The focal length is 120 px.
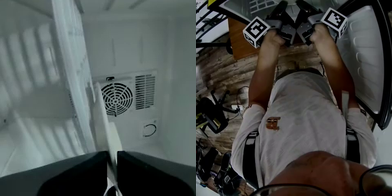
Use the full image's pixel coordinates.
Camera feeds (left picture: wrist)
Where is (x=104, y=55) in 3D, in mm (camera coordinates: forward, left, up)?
(236, -13, 85)

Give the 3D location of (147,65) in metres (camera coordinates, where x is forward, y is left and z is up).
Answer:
(0.245, -0.105, 0.070)

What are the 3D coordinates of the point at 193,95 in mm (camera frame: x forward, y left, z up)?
(198, -185, 4)

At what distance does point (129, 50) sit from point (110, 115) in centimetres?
15.6

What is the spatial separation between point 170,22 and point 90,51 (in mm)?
180

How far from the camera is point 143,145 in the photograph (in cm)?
34.8

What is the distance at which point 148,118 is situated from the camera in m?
0.307

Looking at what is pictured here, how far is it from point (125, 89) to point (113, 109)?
55 millimetres

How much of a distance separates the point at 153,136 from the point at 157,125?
43 millimetres

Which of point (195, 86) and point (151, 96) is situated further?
point (151, 96)

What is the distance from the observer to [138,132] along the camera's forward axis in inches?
12.87

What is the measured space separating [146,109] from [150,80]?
0.250 ft

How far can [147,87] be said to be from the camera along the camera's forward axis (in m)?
0.268

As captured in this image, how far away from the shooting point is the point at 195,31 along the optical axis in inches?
6.32

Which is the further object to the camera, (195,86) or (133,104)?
(133,104)

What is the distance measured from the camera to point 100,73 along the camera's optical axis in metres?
0.252

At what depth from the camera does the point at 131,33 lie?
0.219 metres

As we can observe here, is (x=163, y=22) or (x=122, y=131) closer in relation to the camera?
(x=163, y=22)

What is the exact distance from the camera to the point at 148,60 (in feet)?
0.791

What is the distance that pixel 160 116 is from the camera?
1.003ft

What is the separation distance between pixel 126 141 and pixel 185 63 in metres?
0.255
